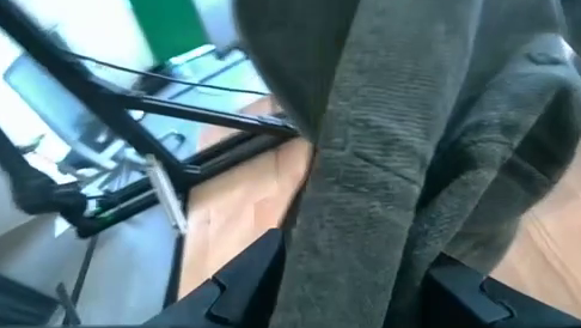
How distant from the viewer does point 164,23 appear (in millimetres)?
3146

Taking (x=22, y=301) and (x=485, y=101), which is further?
(x=22, y=301)

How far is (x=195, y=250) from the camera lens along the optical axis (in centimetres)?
64.3

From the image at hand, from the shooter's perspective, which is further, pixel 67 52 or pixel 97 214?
pixel 97 214

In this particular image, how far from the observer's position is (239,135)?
75.4cm

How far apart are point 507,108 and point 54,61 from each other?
0.625m

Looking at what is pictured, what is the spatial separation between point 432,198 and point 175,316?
2.31 inches

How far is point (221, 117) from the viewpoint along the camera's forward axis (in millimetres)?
659

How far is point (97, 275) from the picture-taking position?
2.143 metres

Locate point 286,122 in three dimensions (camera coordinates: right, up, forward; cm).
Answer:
(-0.6, 7.1, 68.4)

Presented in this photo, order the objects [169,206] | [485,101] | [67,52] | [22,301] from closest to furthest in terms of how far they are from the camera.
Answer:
1. [485,101]
2. [67,52]
3. [169,206]
4. [22,301]

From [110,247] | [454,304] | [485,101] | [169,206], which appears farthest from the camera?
[110,247]

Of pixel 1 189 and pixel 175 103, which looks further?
pixel 1 189

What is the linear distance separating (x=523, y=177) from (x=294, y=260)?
0.251 feet

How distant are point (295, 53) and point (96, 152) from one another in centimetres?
231.5

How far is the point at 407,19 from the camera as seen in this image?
0.078m

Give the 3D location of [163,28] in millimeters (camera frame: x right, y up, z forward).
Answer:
(-1015, 1084, 3174)

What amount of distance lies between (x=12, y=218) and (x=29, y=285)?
1084 millimetres

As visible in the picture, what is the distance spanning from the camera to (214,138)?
79.9 centimetres

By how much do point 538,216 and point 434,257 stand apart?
1.324 ft

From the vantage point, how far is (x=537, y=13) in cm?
10.5

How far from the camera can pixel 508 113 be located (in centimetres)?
9.4

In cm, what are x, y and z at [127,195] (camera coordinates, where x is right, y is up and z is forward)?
(-33.8, -6.7, 81.5)
